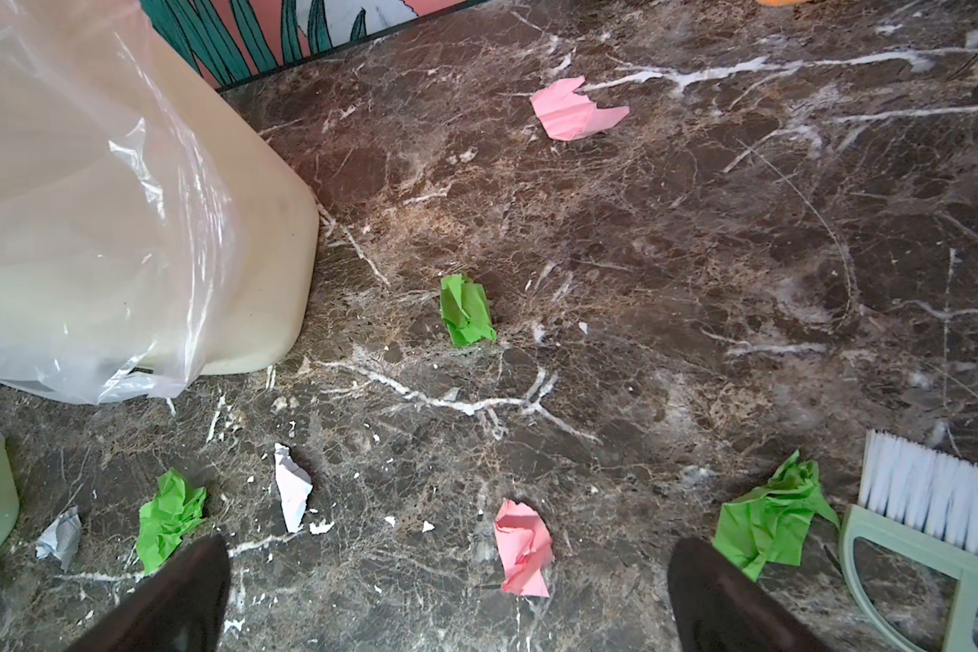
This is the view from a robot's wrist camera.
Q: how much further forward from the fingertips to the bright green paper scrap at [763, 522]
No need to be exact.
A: The bright green paper scrap at [763, 522]: 9 centimetres.
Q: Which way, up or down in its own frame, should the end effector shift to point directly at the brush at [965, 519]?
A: In the gripper frame, the vertical direction toward the brush at [965, 519] is down.
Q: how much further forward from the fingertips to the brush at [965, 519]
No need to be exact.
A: The brush at [965, 519]: 8 centimetres.
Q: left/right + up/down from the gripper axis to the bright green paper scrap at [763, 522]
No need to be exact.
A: The sideways and vertical offset from the gripper's axis to the bright green paper scrap at [763, 522] is 16 centimetres to the right and 10 centimetres down.
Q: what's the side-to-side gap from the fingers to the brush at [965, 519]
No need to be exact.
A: Roughly 24 centimetres to the right for the brush at [965, 519].
